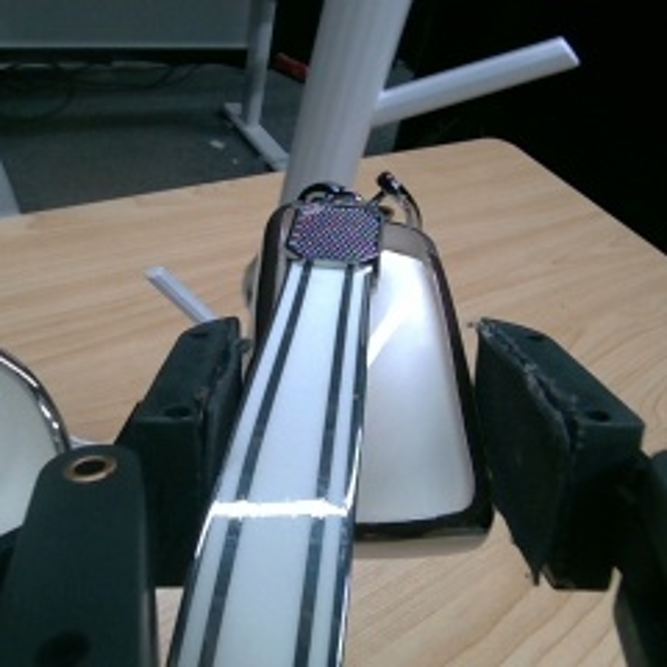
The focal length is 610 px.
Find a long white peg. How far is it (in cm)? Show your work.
Position in the image: (468, 81)
Opposite edges: (375, 110), (575, 50)
Size in the image = √((575 − 375)² + (110 − 50)²) = 209 px
Real size ≈ 4.7 cm
Depth = focal length × real size ÷ size in the image = 610 × 4.7 ÷ 209 = 13.7 cm
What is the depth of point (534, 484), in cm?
8.1
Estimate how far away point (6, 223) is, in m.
0.383
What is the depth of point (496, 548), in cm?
29.1
